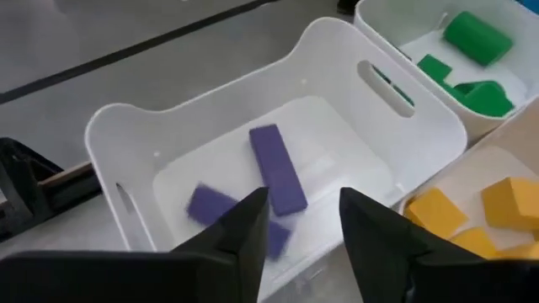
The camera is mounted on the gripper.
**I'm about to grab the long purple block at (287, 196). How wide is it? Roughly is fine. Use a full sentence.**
The true width of the long purple block at (287, 196) is 1 inch.

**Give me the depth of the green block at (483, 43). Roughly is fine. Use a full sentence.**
From the viewpoint of this photo, the green block at (483, 43) is 11 inches away.

